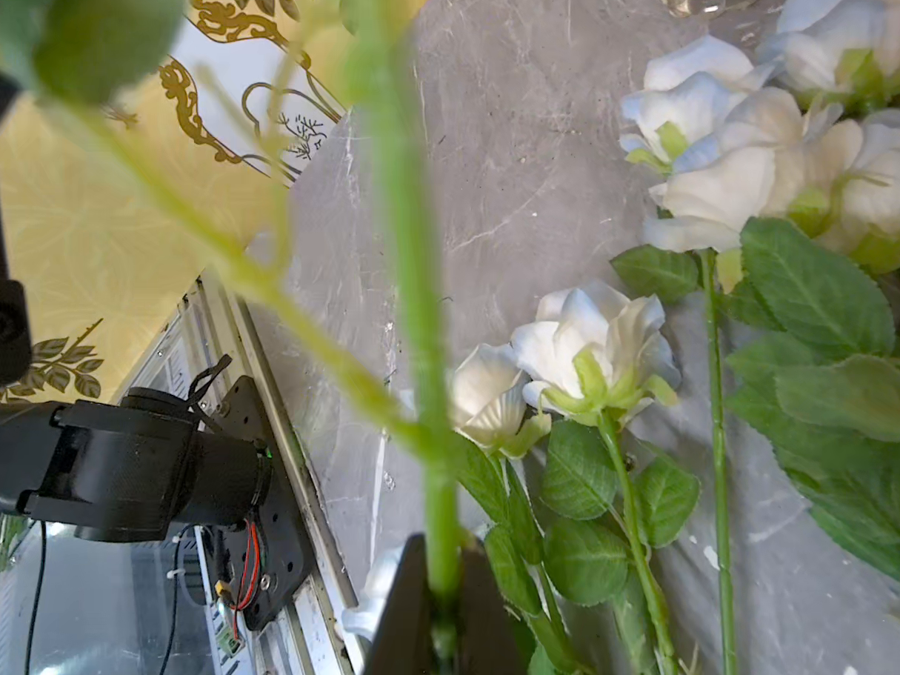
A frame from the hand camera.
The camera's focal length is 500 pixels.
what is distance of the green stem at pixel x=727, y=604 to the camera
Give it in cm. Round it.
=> 21
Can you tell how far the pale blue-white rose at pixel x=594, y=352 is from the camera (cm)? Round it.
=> 24
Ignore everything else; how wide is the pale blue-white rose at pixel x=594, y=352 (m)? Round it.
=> 0.07
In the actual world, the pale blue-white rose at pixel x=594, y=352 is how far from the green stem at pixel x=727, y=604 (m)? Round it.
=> 0.11
